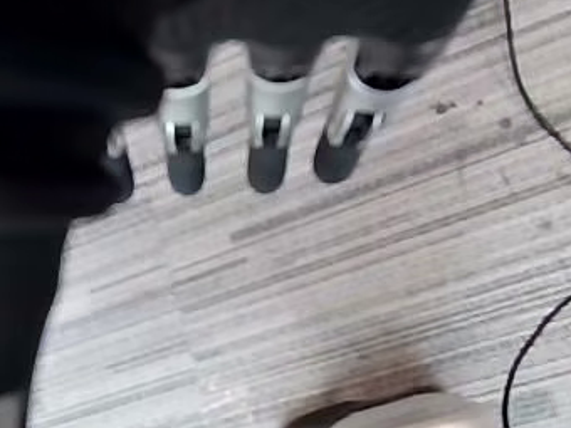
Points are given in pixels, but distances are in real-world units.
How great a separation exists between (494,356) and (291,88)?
18.24 inches

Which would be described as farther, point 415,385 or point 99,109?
point 415,385

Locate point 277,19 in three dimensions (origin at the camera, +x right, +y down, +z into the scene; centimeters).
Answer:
(-0.1, -2.5, 7.1)

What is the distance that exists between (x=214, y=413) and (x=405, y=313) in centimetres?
24.3

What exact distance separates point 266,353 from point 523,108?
0.39 metres

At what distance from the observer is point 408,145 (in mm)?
638

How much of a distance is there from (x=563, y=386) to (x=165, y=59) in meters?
0.59

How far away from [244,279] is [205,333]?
81 mm

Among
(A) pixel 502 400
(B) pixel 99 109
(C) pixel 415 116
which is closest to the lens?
(B) pixel 99 109

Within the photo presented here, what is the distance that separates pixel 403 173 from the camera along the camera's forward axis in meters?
0.63

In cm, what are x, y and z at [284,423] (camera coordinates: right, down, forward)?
(0.2, 23.6, 54.9)

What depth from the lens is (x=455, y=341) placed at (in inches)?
22.03

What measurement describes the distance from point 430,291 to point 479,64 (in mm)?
266

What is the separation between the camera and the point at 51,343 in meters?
0.61

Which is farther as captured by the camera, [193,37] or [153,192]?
[153,192]

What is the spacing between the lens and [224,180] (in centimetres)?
65.5

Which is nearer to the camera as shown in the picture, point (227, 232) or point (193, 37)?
point (193, 37)

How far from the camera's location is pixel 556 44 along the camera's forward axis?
2.144ft

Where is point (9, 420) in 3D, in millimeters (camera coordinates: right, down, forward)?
(-36, 27, 58)

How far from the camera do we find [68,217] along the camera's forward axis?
5.0 cm

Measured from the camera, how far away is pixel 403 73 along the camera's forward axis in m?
0.16

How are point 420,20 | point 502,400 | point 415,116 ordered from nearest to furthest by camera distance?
point 420,20 → point 502,400 → point 415,116

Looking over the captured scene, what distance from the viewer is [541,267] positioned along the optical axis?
1.890ft
